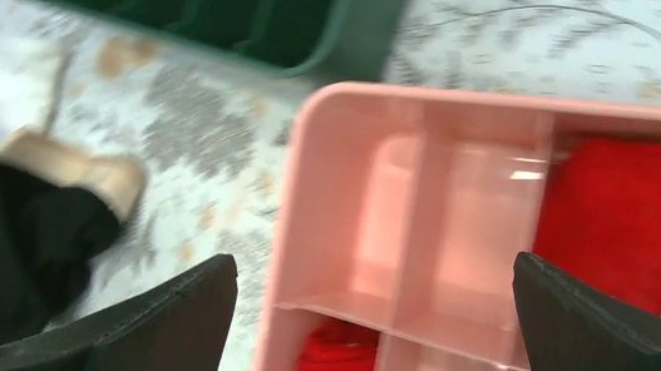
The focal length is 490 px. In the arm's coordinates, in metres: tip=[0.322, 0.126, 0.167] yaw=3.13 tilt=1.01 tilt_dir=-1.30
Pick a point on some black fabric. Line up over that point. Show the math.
Black fabric: at (48, 227)
Where the gripper would land: (487, 252)
Gap right in the picture ≈ -0.336 m
Gap up in the picture ≈ 0.016 m
Picture right, in the arm's axes = (cos(yaw), sin(yaw)) = (cos(3.13), sin(3.13)) = (-1.000, 0.012)
Picture up, in the arm's axes = (-sin(yaw), cos(yaw)) = (-0.012, -1.000)
Move = gap right × picture right + gap up × picture up = -0.336 × (-1.000, 0.012) + 0.016 × (-0.012, -1.000) = (0.336, -0.020) m
Goal = tip + move = (0.322, 0.126) + (0.336, -0.020) = (0.658, 0.106) m
Length of the move = √(0.336² + (-0.020)²) = 0.337 m
Lined up already (within 0.02 m)? 0.337 ≥ 0.02, so no
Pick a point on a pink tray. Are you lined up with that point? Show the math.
Pink tray: at (413, 194)
Where the gripper would land: (487, 252)
Gap right in the picture ≈ -0.034 m
Gap up in the picture ≈ 0.033 m
Picture right, in the arm's axes = (cos(yaw), sin(yaw)) = (cos(3.13), sin(3.13)) = (-1.000, 0.012)
Picture up, in the arm's axes = (-sin(yaw), cos(yaw)) = (-0.012, -1.000)
Move = gap right × picture right + gap up × picture up = -0.034 × (-1.000, 0.012) + 0.033 × (-0.012, -1.000) = (0.034, -0.033) m
Goal = tip + move = (0.322, 0.126) + (0.034, -0.033) = (0.356, 0.093) m
Length of the move = √(0.034² + (-0.033)²) = 0.047 m
Lined up (within 0.02 m)? 0.047 ≥ 0.02, so no
